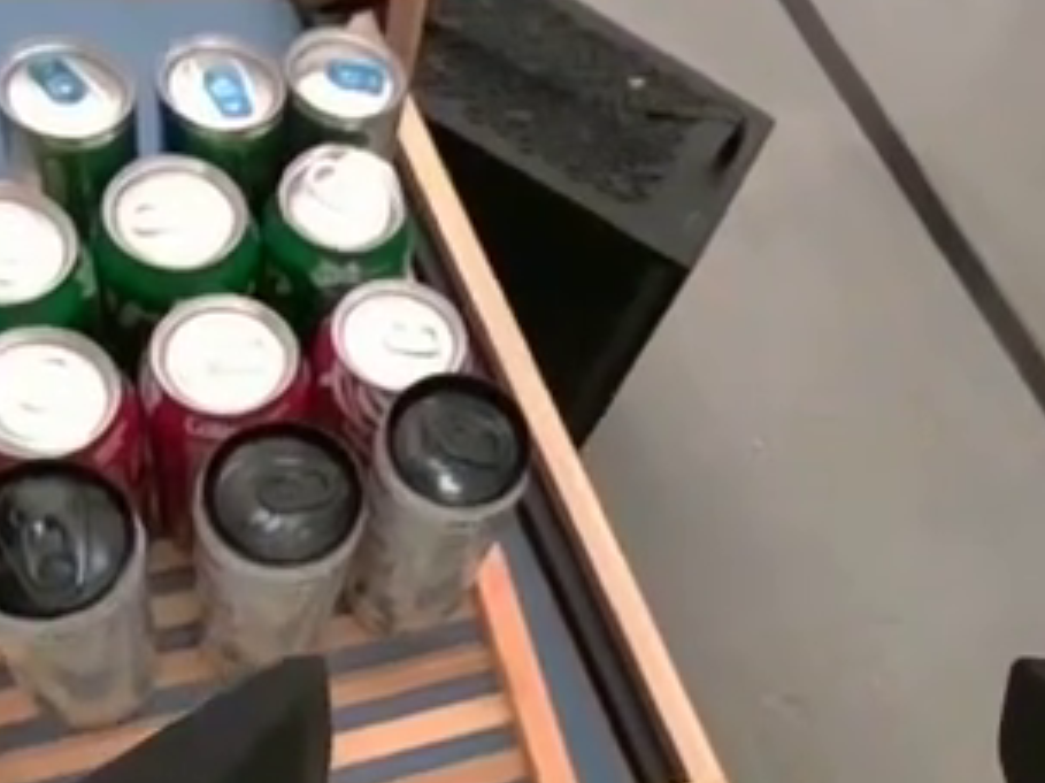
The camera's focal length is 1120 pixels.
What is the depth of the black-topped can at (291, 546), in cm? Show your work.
True span ≈ 5.3 cm
Edge pixels: (194, 546), (356, 546)
Span in the image = 356 − 194 = 162 px
Depth = focal length × true span ÷ span in the image = 1120 × 5.3 ÷ 162 = 36.6 cm
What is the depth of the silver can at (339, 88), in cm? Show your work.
True span ≈ 4.8 cm
Edge pixels: (292, 85), (406, 94)
Span in the image = √((406 − 292)² + (94 − 85)²) = 114 px
Depth = focal length × true span ÷ span in the image = 1120 × 4.8 ÷ 114 = 47.2 cm
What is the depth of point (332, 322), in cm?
44.6
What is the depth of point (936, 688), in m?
1.565
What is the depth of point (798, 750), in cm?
147.2
